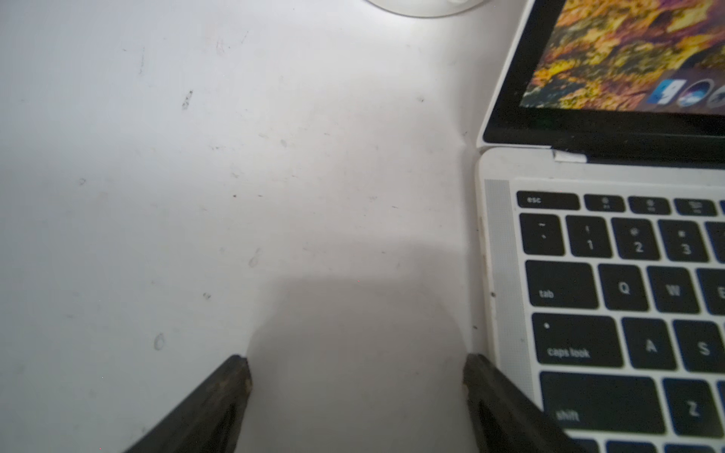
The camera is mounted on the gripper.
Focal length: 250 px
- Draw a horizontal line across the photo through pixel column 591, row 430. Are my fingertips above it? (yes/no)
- Yes.
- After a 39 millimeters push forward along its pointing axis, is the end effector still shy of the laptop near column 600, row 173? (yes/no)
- Yes
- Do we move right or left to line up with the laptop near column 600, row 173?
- My answer: right.
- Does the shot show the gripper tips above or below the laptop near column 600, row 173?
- In the shot, the gripper tips are below the laptop near column 600, row 173.
